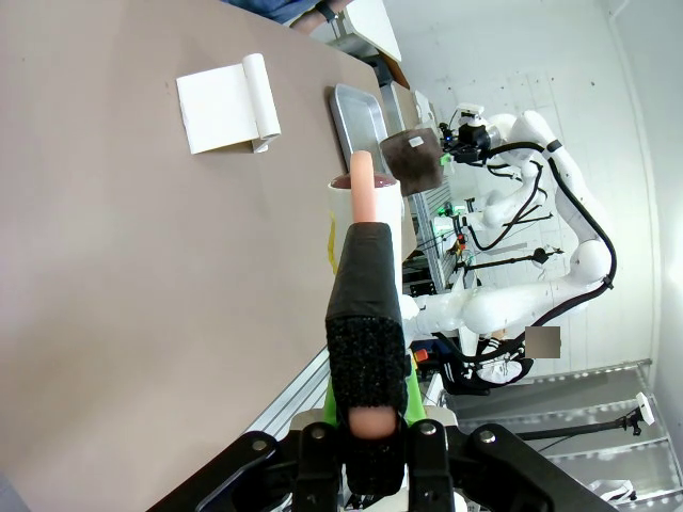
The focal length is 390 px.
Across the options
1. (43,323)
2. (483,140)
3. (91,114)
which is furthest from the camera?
(483,140)

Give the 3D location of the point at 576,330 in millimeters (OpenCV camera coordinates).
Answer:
(2501, 727, 3552)

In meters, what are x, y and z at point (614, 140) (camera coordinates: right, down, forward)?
(2.525, -1.124, 2.837)

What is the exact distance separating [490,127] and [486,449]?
108.9 cm

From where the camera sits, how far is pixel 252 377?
476 millimetres

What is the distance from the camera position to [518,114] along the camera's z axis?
125.76 inches

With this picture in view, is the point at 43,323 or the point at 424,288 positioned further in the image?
the point at 424,288

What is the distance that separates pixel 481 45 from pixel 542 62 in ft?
1.970

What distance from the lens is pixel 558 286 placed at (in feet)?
3.044

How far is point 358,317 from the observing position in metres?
0.089

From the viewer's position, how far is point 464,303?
104.4cm

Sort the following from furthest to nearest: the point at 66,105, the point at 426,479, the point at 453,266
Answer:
the point at 453,266 > the point at 66,105 > the point at 426,479

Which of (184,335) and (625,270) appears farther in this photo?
(625,270)

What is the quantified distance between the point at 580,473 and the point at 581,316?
1657 millimetres

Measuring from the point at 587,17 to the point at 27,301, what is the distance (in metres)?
4.144

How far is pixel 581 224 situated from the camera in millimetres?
887

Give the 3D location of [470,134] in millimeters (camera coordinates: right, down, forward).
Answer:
(341, -336, 953)

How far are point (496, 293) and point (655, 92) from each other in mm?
2932

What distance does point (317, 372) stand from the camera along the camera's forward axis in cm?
61.4

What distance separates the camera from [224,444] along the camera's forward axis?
408 millimetres

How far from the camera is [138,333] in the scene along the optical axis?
33.8 centimetres

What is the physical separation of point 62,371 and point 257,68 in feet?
1.287

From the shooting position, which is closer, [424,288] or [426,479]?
[426,479]
